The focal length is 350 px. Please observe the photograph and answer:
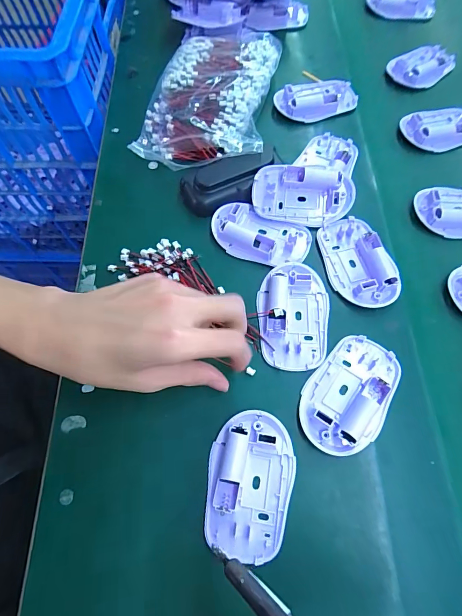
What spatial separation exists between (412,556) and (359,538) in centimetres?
3.5

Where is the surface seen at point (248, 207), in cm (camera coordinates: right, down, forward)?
(1.8, -10.2, 35.1)

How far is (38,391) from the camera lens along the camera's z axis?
1.205 ft

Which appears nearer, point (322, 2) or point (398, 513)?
point (398, 513)

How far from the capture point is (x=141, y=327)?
0.218 metres

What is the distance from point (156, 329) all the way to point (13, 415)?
22.3cm

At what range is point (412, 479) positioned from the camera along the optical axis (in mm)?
258

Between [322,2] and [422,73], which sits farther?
[322,2]

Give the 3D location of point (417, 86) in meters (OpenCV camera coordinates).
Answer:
(0.225, -0.268, 0.416)

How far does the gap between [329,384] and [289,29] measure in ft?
1.548

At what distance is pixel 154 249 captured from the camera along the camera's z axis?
1.095 feet

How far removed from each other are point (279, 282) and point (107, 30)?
0.456 m

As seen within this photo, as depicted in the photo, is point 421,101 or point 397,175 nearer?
point 397,175

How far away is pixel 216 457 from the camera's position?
26.6 centimetres

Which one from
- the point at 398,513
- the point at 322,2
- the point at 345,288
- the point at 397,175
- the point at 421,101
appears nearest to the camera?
the point at 398,513

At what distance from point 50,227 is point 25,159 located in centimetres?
18.4

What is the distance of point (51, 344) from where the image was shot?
22.0 centimetres

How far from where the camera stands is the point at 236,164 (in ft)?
1.143

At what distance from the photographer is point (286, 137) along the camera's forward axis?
397mm

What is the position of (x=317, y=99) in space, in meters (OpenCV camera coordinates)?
(0.098, -0.237, 0.392)

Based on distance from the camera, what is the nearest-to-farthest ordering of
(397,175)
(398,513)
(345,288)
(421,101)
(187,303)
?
(187,303) → (398,513) → (345,288) → (397,175) → (421,101)

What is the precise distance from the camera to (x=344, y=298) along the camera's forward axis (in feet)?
1.019

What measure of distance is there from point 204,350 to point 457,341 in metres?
0.229
